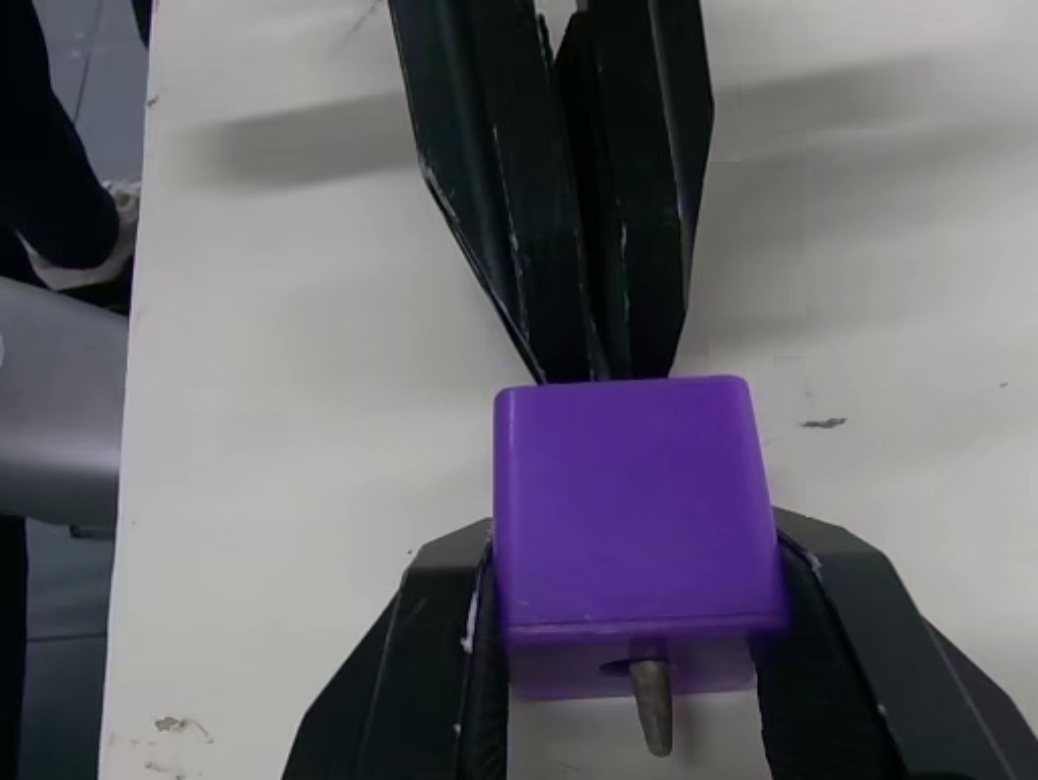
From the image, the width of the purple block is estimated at 0.028 meters.
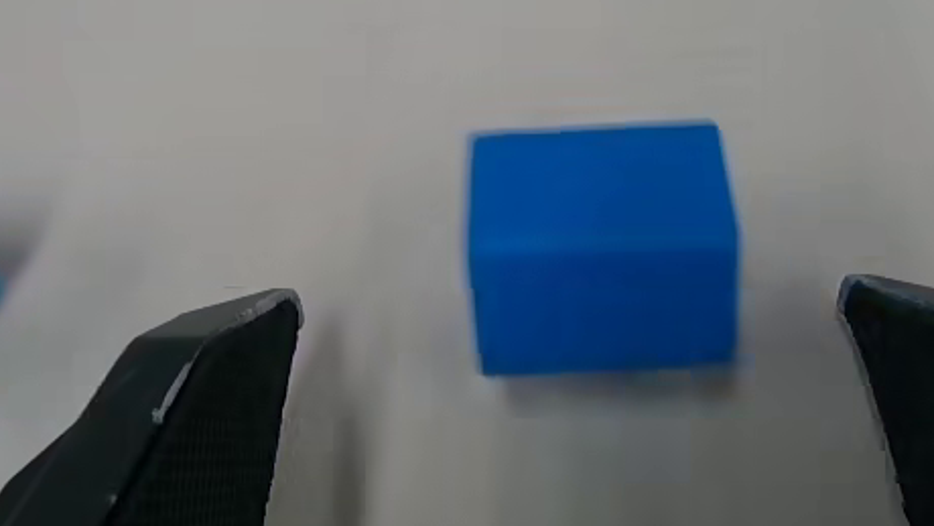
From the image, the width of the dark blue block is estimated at 0.029 meters.
